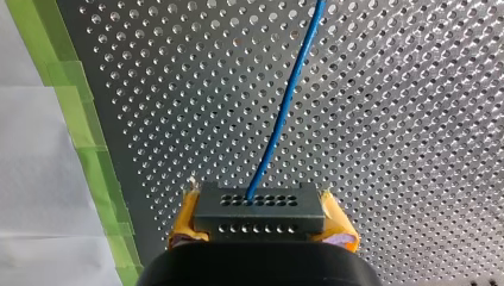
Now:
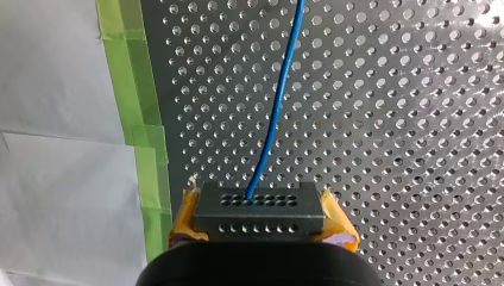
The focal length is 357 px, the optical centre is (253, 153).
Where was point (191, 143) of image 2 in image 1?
[114, 76]
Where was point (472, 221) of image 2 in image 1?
[380, 116]
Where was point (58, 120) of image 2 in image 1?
out of view
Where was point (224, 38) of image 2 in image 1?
out of view
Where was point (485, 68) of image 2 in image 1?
out of view
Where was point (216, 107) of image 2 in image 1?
[133, 35]
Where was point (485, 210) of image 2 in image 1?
[391, 105]
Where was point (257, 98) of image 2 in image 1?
[174, 21]
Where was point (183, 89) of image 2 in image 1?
[94, 18]
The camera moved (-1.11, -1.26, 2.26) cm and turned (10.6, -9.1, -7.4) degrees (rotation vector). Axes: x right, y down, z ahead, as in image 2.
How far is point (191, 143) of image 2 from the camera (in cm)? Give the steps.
Match in image 1: (114, 76)
Lens distortion: small
Corrected for the turn = (114, 76) rotated by (-10.6, 9.1, 7.4) degrees = (185, 133)
Shift in y = 133 - 143 = -10 px
Pixels from centre = 133 - 153 = -20 px
Depth = (focal length * move down - pixels from centre * move ahead) / shift = (357 * (-1.26) - (-20) * 2.26) / (-10) = (-449.82 - (-45.2)) / (-10) = -404.62 / (-10) = 40.5 cm
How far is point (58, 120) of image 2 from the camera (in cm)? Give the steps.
Match in image 1: out of view, so can't triangulate
Estimated depth ~ 43.5 cm
